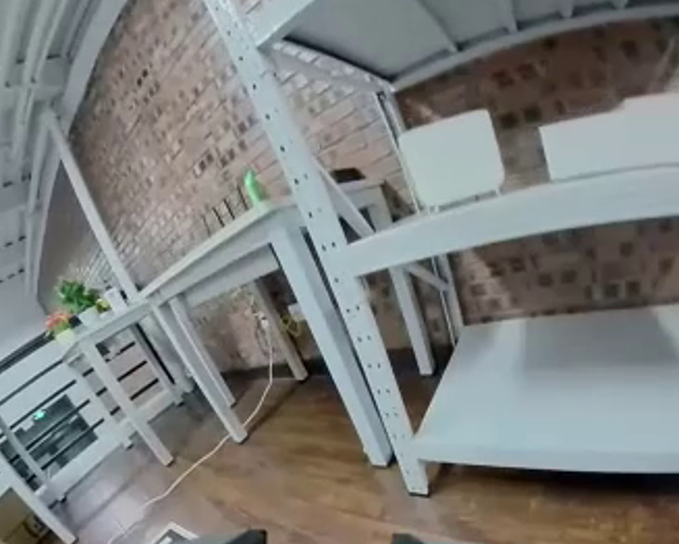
1. Depth reading at the spot at column 549, row 366? Measure in cm. A rough figure will do.
68
2. From the camera, how far is the spot at column 79, row 279? Measure in cm. A rough figure will do.
300
3. Quick one: depth of the spot at column 277, row 360? Measure in cm. A rough figure will do.
170
